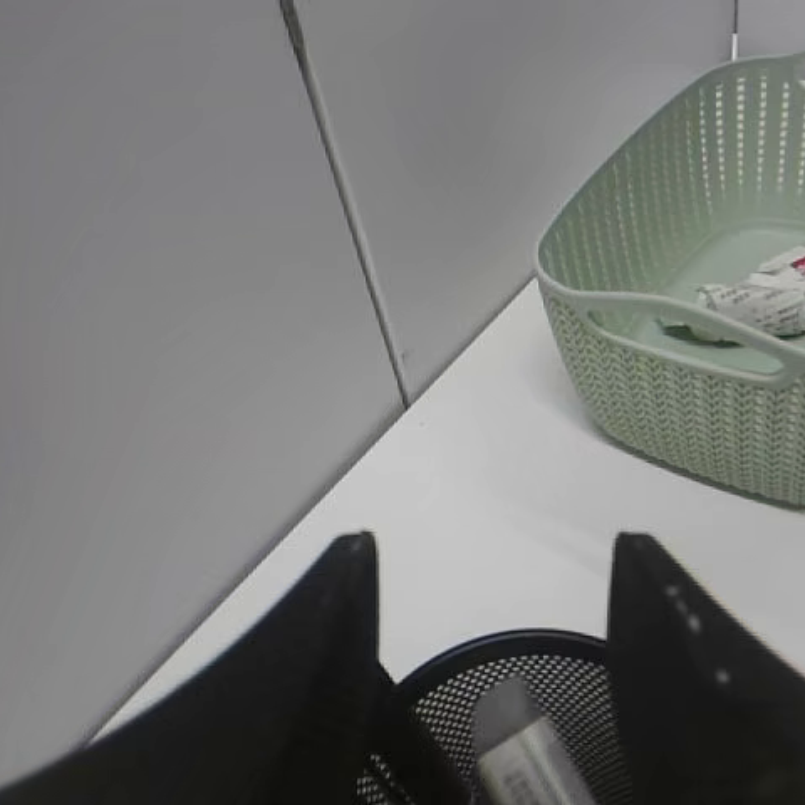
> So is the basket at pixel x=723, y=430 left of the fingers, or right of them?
right
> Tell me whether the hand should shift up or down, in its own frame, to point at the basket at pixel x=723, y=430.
down
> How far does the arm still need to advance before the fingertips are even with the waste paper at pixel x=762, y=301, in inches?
11.1 inches
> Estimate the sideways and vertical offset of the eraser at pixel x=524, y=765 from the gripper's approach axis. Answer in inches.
right 0.3 inches, down 2.9 inches
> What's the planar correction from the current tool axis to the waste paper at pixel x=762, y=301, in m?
right 0.134 metres, down 0.034 metres
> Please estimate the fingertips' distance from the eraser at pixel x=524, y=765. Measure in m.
0.085 metres
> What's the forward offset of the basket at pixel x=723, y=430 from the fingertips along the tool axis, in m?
0.178 metres
